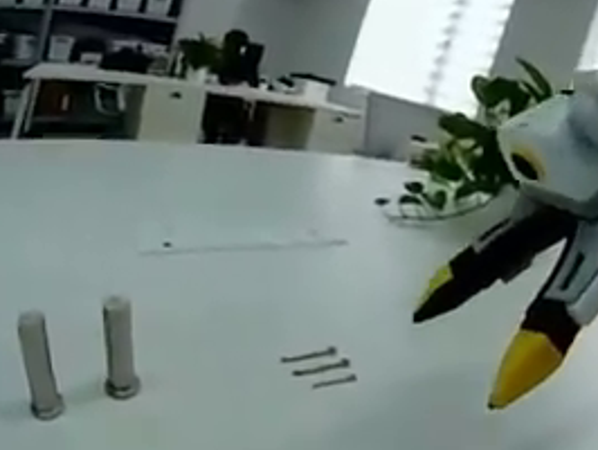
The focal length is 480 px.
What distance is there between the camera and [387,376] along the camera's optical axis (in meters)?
0.370

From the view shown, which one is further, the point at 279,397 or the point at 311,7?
the point at 311,7

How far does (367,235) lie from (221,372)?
16.59 inches

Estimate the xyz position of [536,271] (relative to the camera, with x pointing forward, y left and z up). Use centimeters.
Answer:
(71.8, -39.5, -7.5)

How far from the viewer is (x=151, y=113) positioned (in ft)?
9.746

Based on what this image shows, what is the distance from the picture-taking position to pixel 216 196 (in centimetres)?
76.1

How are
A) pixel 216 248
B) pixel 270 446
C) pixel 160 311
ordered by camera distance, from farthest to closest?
pixel 216 248
pixel 160 311
pixel 270 446

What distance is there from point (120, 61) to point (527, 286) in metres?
3.865

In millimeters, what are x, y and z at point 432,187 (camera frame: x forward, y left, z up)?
(841, -243, 70)

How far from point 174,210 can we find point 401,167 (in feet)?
2.993

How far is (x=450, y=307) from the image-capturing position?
1.041 feet

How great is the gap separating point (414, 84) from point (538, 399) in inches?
149.31

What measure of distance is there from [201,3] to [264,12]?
869 millimetres

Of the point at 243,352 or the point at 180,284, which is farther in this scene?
the point at 180,284

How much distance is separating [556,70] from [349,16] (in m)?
2.779

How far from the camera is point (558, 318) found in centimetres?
22.2

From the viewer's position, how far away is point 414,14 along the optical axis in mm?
3910

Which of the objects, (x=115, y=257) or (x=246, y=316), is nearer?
(x=246, y=316)

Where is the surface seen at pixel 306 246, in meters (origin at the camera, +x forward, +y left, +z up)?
(0.628, -0.010, -0.028)

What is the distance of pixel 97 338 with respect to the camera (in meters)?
0.353

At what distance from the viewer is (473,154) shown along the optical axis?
87.2 cm

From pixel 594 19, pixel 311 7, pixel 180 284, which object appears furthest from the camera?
pixel 311 7

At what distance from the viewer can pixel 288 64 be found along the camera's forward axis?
5768mm
